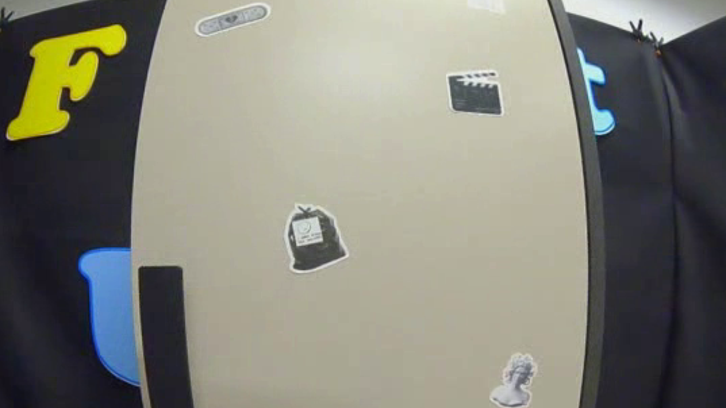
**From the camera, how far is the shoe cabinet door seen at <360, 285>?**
0.311 m

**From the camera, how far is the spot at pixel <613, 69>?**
0.959 m

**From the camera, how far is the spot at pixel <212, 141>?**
0.313 m

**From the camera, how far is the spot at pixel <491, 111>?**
0.348 m

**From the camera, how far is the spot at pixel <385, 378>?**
0.301 m

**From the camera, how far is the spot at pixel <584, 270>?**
0.333 m

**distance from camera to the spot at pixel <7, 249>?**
0.709 m

